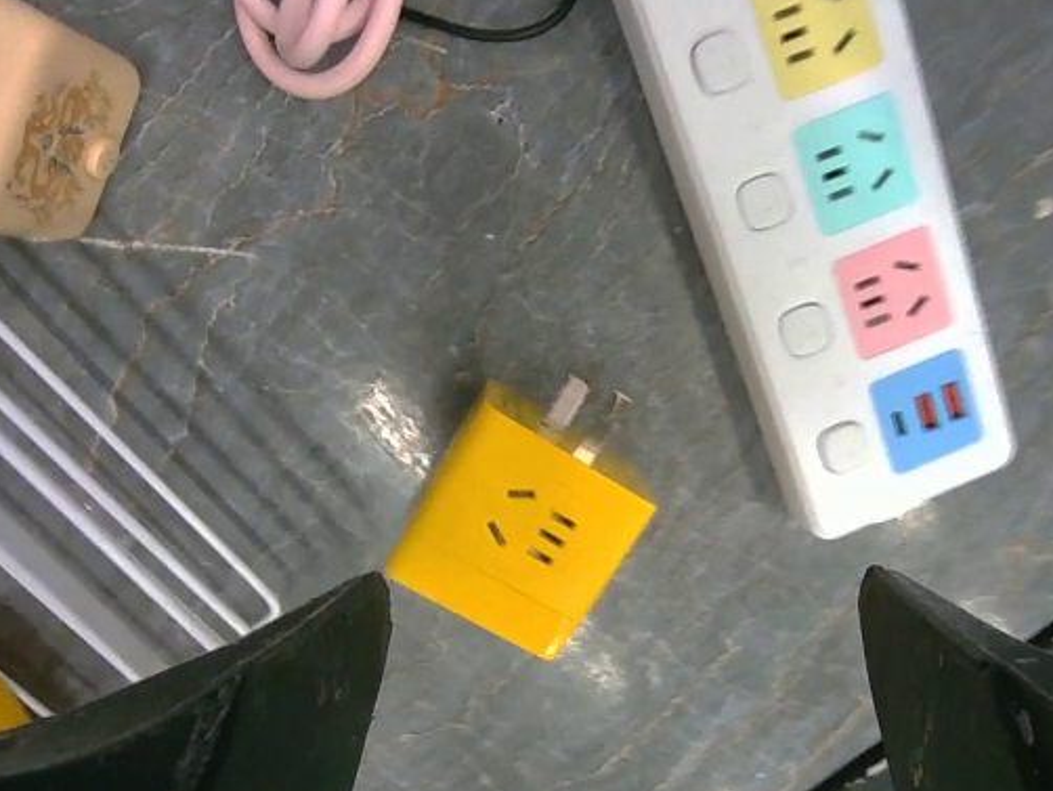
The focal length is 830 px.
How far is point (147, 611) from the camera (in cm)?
28.6
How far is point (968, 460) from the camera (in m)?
0.283
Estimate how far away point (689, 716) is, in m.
0.327
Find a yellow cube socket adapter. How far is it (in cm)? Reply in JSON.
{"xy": [529, 515], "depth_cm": 23.6}
